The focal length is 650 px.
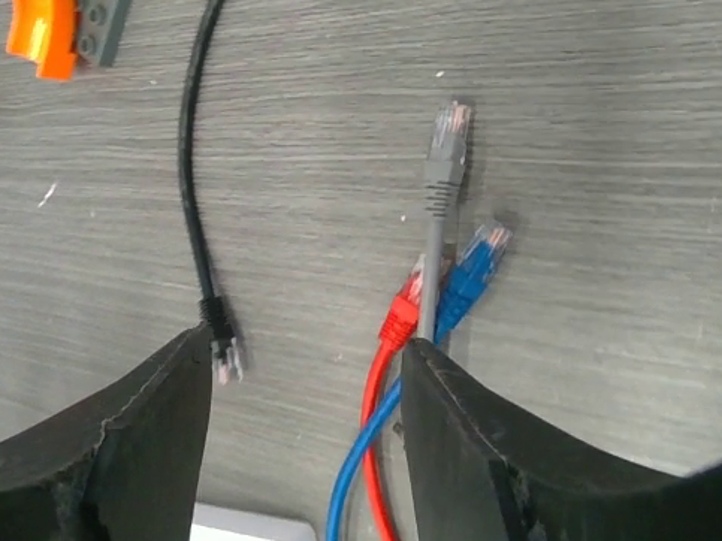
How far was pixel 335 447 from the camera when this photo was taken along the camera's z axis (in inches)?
11.88

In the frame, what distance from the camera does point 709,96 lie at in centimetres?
21.0

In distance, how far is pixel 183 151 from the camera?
0.315 meters

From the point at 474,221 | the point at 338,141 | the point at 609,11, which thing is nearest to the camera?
the point at 609,11

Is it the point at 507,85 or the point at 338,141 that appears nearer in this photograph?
the point at 507,85

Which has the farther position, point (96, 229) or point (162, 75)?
point (96, 229)

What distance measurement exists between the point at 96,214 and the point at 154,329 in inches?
2.95

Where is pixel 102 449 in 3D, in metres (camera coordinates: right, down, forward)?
(-0.033, 0.022, 0.079)

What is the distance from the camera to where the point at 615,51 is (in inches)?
8.68

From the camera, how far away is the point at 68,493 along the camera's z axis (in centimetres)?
6.4

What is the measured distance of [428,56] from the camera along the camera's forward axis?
25.1cm

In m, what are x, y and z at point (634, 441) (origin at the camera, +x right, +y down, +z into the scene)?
(0.097, 0.061, 0.237)

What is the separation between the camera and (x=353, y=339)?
0.288 meters

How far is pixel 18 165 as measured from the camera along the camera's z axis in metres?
0.388

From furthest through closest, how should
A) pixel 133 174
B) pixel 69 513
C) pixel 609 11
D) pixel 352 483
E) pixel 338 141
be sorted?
pixel 133 174, pixel 352 483, pixel 338 141, pixel 609 11, pixel 69 513

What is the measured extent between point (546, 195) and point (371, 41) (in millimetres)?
93

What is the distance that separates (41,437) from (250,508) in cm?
27.4

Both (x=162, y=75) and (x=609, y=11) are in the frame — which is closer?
(x=609, y=11)

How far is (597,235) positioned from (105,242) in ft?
0.857

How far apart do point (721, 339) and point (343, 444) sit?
0.526 ft

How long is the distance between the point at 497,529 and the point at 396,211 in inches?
8.11

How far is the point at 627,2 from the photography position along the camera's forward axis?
0.711 ft

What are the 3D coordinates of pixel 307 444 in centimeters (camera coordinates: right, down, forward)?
(-2.7, 8.4, 31.0)
